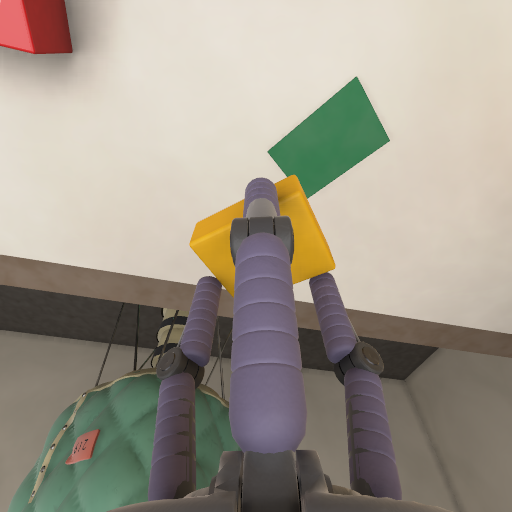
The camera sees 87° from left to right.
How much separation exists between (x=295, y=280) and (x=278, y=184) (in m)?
0.051

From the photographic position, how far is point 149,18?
0.214 m

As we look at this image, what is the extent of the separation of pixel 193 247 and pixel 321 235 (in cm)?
6.3

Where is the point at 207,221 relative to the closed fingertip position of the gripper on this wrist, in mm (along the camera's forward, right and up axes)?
(9, -29, 25)

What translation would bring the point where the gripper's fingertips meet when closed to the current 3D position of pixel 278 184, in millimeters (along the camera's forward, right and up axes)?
(-2, 7, 41)

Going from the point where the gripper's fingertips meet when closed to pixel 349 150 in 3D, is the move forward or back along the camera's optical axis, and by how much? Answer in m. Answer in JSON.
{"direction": "forward", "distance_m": 0.140}

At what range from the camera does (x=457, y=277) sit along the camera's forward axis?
0.378 m

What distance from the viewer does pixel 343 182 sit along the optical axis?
0.295 metres

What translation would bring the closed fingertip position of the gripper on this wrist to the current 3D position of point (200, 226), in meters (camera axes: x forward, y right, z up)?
(0.008, -0.033, 0.022)

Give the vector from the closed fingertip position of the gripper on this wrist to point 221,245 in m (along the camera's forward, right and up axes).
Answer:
(-0.001, -0.021, 0.012)

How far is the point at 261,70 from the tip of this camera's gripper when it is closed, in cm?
19.6

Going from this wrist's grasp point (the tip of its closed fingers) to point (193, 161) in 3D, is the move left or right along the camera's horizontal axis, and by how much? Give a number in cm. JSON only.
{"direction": "left", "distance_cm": 6.9}

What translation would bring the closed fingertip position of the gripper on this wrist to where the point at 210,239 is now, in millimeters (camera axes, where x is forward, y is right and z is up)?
(-3, -26, 15)

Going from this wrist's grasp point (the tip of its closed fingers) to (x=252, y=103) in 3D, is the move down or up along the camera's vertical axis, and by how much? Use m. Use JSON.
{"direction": "up", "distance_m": 0.147}

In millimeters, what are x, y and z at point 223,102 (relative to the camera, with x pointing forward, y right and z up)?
(249, -30, 142)

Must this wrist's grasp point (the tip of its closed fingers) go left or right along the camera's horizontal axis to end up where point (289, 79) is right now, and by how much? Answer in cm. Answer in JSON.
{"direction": "right", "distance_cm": 2.5}

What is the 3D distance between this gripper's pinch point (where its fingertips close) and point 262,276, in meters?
0.074

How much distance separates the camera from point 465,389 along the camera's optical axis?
1.526 metres

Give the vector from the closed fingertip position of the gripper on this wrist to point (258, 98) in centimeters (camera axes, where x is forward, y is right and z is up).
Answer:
(11.4, -0.2, 15.1)
